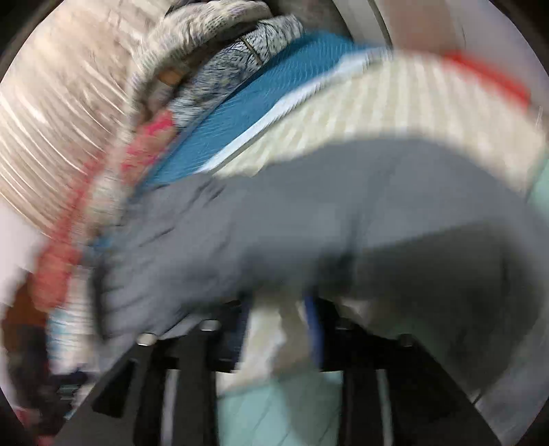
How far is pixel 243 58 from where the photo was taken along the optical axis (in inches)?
16.68

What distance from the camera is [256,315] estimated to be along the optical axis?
0.152 metres

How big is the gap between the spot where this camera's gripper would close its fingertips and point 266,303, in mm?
27

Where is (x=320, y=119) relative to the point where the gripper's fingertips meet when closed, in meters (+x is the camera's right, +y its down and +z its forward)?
(0.049, -0.165, 0.079)

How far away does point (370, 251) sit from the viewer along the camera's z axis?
107mm

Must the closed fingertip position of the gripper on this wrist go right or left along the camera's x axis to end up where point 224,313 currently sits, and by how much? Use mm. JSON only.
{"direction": "left", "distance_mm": 24}

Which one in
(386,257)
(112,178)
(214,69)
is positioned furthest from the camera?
(112,178)

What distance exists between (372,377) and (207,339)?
5.8cm

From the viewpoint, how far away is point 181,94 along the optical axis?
48.4 cm

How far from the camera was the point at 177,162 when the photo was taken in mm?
448

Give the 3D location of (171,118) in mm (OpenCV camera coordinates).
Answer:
(-303, -334, 489)

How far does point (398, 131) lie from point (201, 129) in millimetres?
441

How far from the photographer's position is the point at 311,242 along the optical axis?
0.410 feet

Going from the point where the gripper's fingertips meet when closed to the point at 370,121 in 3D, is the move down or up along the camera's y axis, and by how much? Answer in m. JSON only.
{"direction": "up", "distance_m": 0.144}

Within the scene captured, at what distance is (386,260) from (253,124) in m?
0.286

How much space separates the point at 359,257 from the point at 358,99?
187 mm

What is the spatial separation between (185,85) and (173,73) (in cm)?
6.0

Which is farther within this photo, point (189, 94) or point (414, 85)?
point (189, 94)

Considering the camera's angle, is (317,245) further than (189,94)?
No

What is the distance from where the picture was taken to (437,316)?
8.2cm

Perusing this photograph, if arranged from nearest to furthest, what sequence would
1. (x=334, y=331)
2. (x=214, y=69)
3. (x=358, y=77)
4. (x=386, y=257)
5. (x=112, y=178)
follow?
(x=334, y=331) → (x=386, y=257) → (x=358, y=77) → (x=214, y=69) → (x=112, y=178)

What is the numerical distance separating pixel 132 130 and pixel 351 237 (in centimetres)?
76.4

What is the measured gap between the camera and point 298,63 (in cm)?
32.8

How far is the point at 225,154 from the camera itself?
11.93 inches

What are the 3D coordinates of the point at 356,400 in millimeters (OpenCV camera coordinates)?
(22, 45, 41)

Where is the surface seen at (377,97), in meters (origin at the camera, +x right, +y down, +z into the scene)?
(0.109, -0.146, 0.174)
